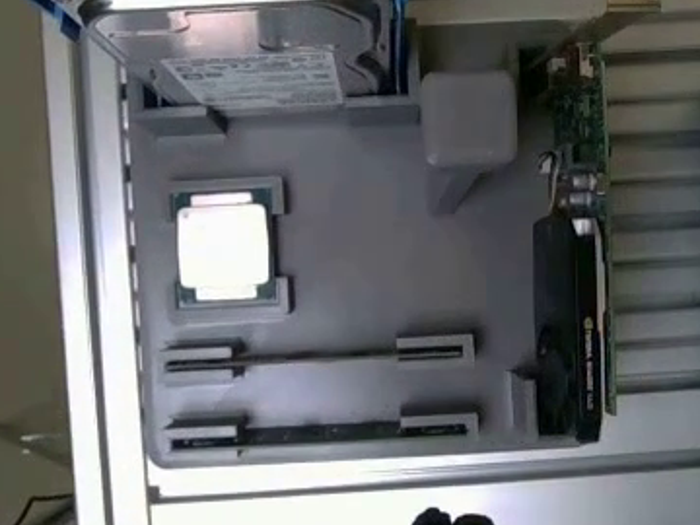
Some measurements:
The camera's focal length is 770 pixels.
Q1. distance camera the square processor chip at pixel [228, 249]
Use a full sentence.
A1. Relative to the camera, the square processor chip at pixel [228, 249] sits at a depth of 35.8 cm.

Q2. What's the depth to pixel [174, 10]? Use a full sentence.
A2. The estimated depth of pixel [174, 10] from the camera is 23.7 cm.

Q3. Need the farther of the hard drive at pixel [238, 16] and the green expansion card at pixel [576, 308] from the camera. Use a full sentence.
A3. When the hard drive at pixel [238, 16] and the green expansion card at pixel [576, 308] are compared by camera distance, the farther is the green expansion card.

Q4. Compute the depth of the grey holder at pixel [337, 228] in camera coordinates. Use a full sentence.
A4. The distance from the camera to the grey holder at pixel [337, 228] comes out to 36.9 cm.

